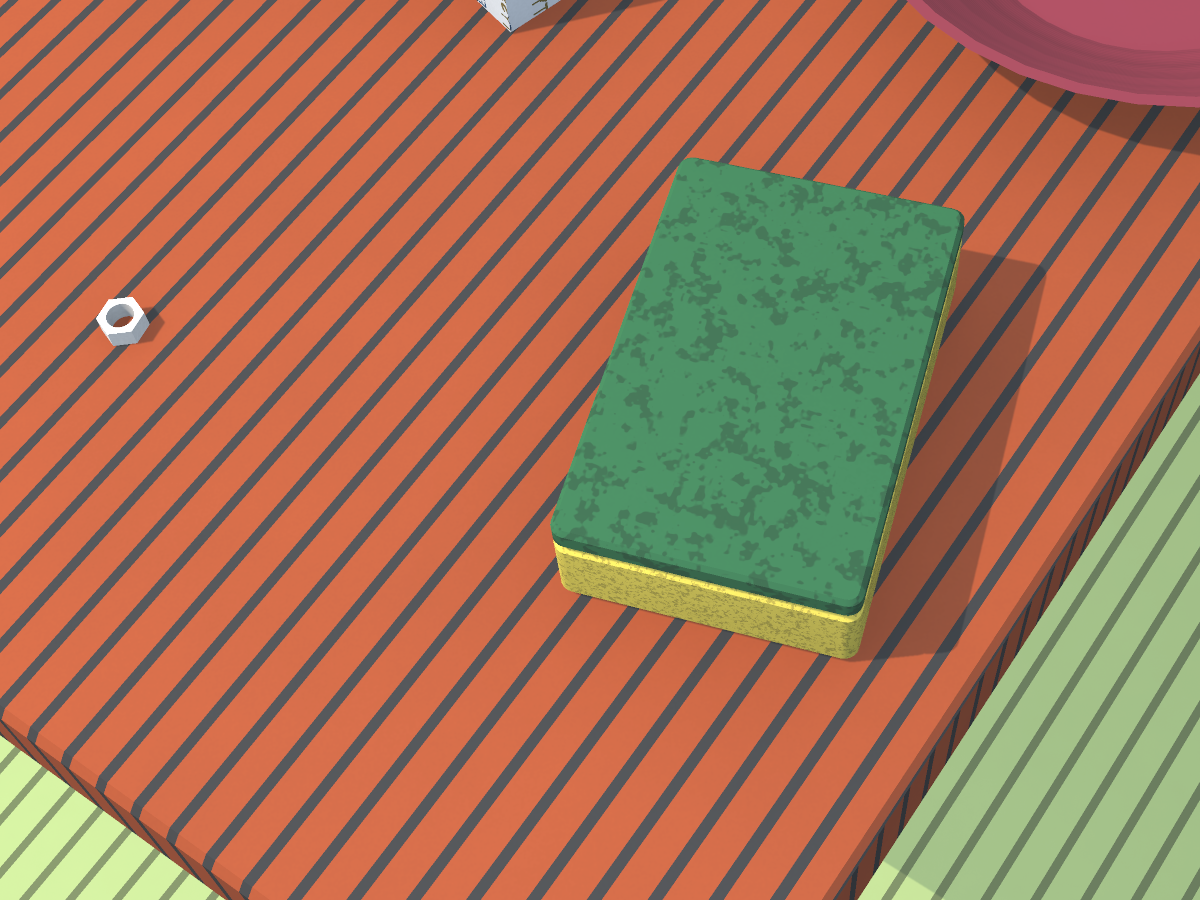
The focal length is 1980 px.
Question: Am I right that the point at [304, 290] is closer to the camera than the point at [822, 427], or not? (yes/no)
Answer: no

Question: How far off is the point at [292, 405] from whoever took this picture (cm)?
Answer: 44.2 cm

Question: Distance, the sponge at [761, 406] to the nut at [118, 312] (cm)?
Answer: 15.5 cm

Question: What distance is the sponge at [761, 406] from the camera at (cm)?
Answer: 40.2 cm

